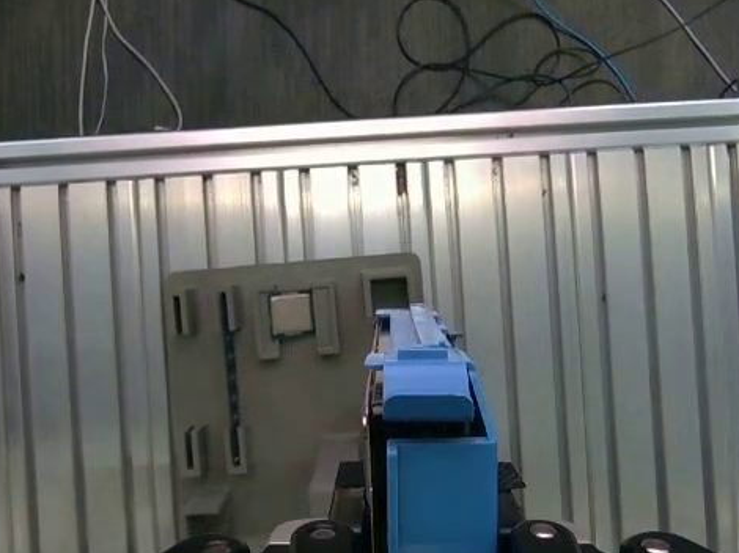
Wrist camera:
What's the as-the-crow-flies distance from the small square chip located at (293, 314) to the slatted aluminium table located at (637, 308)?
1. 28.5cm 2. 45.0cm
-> 1
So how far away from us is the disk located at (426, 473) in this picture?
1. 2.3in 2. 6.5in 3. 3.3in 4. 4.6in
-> 4
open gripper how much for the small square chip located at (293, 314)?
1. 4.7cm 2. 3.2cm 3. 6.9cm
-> 2
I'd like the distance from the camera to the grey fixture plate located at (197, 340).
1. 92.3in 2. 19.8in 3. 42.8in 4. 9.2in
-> 2
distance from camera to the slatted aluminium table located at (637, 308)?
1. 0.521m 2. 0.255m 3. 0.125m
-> 1
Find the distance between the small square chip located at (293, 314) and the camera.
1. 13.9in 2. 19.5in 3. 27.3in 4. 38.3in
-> 2
